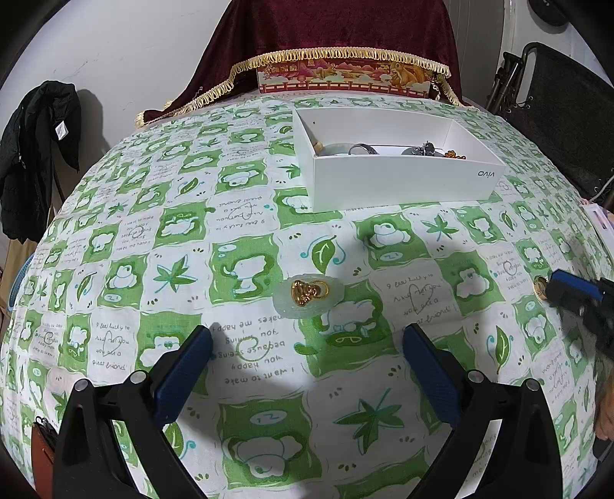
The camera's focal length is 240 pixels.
Find the depth of the point at x=429, y=297. Use metres. 0.123
What is the distance between the camera and the point at x=306, y=85 in metres? 0.408
What is the depth value of the point at x=359, y=213 in metres? 0.165
The point at x=169, y=293 and the point at x=140, y=189: how much farther off is the second one in metres? 0.070
What's the range from the camera to the point at x=493, y=324 in metres? 0.110
Give me the depth of the point at x=464, y=342. Use metres. 0.105
